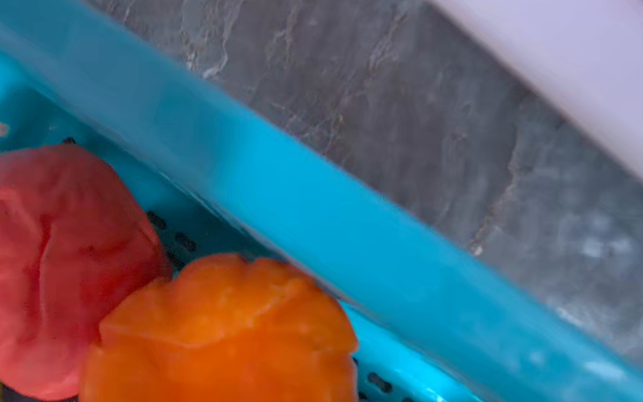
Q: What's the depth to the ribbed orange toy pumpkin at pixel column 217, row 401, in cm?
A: Approximately 8cm.
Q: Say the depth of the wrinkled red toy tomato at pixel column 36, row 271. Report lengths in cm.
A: Approximately 10cm.
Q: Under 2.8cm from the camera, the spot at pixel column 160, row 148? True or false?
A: false
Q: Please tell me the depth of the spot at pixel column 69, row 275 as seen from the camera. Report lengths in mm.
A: I'd say 100mm.
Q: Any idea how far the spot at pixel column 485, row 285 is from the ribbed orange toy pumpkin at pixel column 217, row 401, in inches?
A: Roughly 2in in a straight line.
